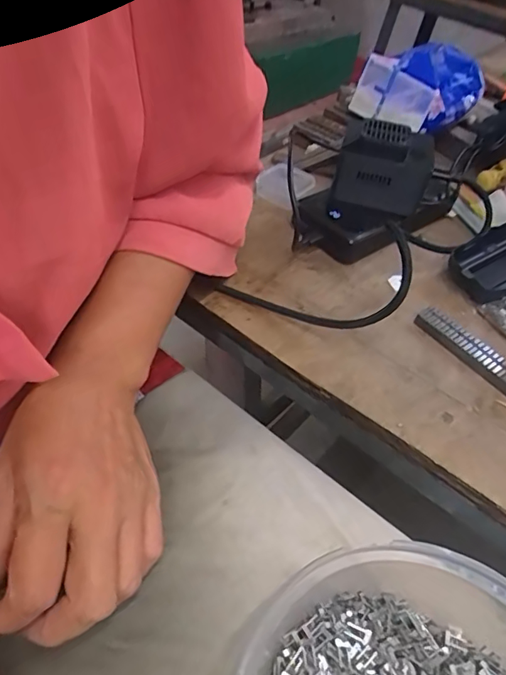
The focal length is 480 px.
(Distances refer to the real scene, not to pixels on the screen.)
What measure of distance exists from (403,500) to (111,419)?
226mm

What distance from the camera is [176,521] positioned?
269 millimetres

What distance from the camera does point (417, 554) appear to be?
0.201 meters

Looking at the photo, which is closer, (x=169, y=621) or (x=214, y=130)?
(x=169, y=621)

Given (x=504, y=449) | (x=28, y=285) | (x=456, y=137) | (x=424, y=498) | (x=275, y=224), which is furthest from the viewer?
(x=456, y=137)

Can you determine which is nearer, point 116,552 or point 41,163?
point 41,163

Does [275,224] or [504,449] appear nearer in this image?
[504,449]

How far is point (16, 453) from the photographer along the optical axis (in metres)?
0.214

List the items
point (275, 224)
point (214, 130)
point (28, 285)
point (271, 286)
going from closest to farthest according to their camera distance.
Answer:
point (28, 285), point (214, 130), point (271, 286), point (275, 224)

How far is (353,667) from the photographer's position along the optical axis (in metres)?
0.187

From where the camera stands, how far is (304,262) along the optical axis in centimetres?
39.9

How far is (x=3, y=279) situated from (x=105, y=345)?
0.241 feet

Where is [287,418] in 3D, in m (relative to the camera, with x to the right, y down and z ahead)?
(0.029, 0.067, 0.402)

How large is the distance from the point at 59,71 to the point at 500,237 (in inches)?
15.89

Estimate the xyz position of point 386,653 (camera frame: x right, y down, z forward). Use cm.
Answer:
(5.3, 12.6, 19.4)

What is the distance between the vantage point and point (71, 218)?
20.5cm

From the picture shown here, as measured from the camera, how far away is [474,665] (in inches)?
7.92

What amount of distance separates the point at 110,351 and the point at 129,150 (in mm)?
104

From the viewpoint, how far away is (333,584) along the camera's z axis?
205mm

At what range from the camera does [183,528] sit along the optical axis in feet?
0.876

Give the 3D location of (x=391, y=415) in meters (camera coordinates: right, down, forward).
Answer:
(0.087, 0.049, 0.305)

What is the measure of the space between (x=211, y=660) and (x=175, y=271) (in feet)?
0.677

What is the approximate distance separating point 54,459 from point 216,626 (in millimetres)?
114
